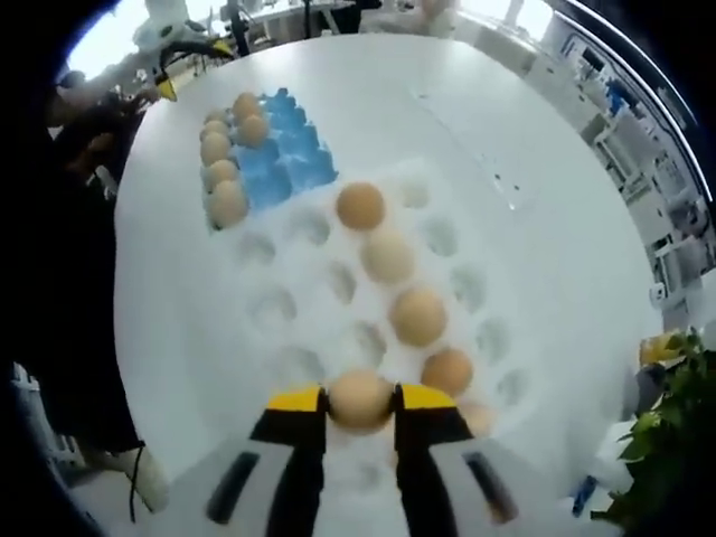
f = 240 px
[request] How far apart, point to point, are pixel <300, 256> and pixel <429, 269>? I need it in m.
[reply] About 0.105 m
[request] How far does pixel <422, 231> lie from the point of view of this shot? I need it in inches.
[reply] About 7.9 in
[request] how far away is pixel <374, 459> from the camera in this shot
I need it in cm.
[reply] About 16.3 cm
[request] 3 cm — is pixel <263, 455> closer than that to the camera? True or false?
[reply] False
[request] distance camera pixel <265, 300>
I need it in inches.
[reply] About 6.9 in
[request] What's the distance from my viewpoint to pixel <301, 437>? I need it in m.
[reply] About 0.064 m
